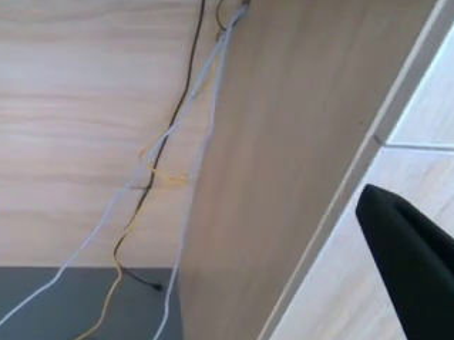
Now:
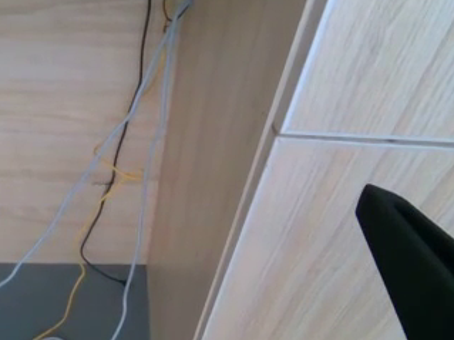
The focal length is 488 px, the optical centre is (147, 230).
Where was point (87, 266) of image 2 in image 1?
[122, 270]
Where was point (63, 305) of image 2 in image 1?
[97, 308]
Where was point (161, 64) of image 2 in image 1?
[208, 72]
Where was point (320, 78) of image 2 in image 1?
[434, 91]
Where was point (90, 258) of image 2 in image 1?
[123, 262]
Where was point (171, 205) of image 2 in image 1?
[216, 210]
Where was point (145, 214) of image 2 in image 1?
[180, 218]
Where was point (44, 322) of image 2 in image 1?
[79, 325]
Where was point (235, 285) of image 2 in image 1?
[311, 288]
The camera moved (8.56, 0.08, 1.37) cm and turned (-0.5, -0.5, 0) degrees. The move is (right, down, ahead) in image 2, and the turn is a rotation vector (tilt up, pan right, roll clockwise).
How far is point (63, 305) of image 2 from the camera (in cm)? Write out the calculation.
Match in image 1: (97, 308)
Lens distortion: small
With the camera's turn undone = (97, 308) rotated by (0.5, 0.5, 0) degrees = (101, 304)
Parallax in x = 101 - 63 = 38 px
Pixels from centre = 101 - 147 = -46 px
Depth = (focal length · move right - pixels from centre · move ahead) / parallax = (488 · 8.56 - (-46) · 1.37) / 38 = (4177.28 - (-63.02)) / 38 = 4240.3 / 38 = 111.6 cm
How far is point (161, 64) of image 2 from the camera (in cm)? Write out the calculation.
Match in image 1: (208, 72)
Lens distortion: small
With the camera's turn undone = (208, 72) rotated by (0.5, 0.5, 0) degrees = (213, 67)
Parallax in x = 213 - 161 = 52 px
Pixels from centre = 213 - 147 = 66 px
Depth = (focal length · move right - pixels from centre · move ahead) / parallax = (488 · 8.56 - 66 · 1.37) / 52 = (4177.28 - 90.42) / 52 = 4086.86 / 52 = 78.6 cm
